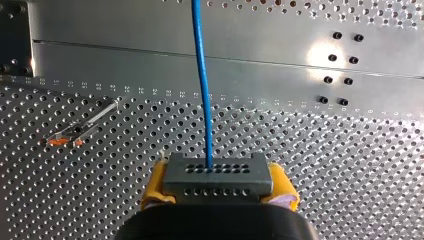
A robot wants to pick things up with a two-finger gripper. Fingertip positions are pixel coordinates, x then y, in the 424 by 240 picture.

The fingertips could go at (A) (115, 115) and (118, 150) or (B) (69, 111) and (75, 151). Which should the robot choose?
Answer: B

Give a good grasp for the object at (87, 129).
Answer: [[69, 115], [78, 148]]

